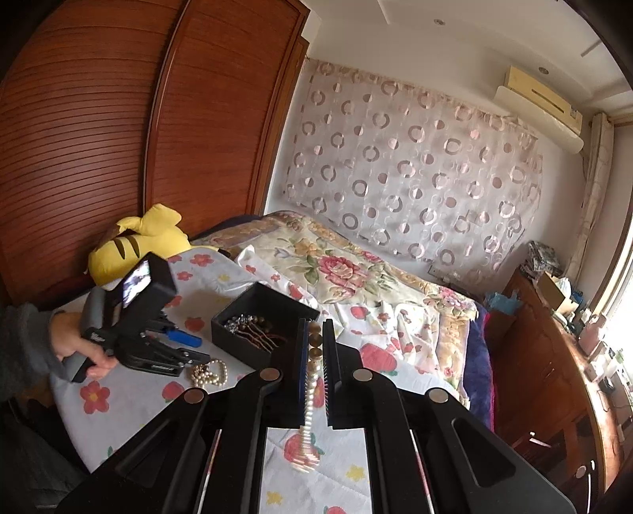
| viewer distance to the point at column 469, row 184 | 160 cm |
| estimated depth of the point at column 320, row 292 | 101 cm |
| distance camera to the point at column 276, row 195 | 242 cm |
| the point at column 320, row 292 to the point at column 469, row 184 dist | 156 cm |
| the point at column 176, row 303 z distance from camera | 40 cm |
